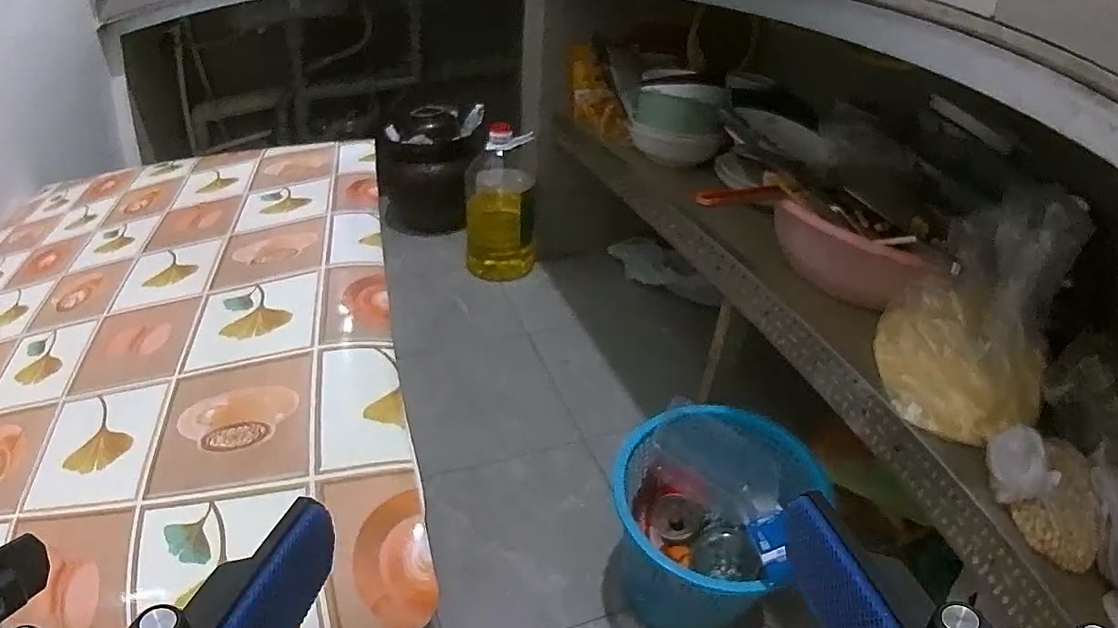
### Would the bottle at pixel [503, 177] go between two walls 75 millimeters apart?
no

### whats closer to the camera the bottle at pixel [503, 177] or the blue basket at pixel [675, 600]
blue basket

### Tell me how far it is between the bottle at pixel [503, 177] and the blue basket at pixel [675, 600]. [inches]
36.0

